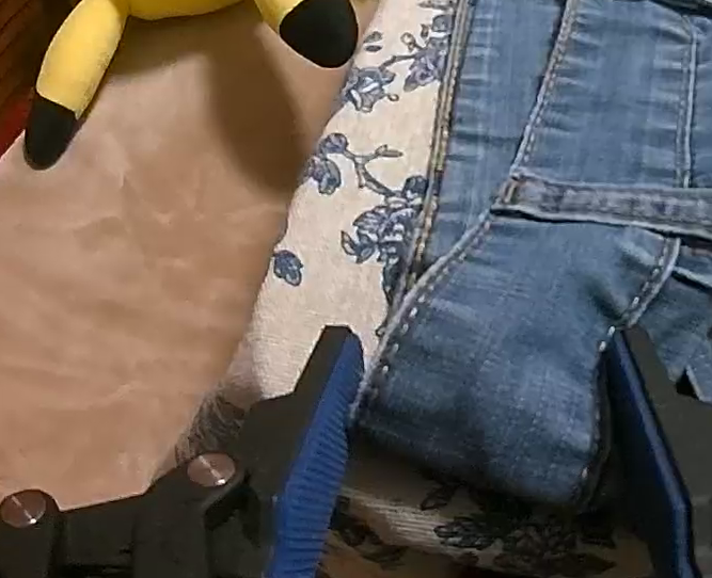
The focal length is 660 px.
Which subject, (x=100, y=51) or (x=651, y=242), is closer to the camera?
(x=651, y=242)

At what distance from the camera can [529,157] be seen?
5.93 inches

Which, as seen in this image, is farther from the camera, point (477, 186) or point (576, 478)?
point (477, 186)

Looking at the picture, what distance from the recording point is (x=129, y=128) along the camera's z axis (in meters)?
0.517

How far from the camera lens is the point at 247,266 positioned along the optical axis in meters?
0.446

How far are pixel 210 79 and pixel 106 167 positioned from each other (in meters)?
0.118

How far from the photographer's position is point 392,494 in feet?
0.377

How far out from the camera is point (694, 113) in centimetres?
15.2

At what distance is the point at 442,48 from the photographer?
18.7cm

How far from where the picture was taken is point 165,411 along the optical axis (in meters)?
0.383

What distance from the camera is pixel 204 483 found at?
80 mm

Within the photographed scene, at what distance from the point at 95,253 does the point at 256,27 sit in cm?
25.6

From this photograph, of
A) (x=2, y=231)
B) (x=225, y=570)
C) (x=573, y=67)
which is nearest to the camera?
(x=225, y=570)

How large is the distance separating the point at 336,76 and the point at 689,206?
444 mm

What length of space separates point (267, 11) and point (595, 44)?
31.5 centimetres

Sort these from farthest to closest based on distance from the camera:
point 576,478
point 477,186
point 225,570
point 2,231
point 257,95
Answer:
point 257,95
point 2,231
point 477,186
point 576,478
point 225,570

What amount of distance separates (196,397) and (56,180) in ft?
0.747

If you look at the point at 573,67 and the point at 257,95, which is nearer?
the point at 573,67

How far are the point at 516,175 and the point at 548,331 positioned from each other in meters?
0.049

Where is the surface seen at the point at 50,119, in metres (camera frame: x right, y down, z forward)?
(-0.254, -0.125, 0.487)

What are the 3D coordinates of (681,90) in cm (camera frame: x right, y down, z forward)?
(8.7, -5.3, 15.7)

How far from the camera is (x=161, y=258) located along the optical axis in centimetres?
45.0

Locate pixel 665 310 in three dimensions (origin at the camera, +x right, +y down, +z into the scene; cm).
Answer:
(5.8, 0.5, 11.6)
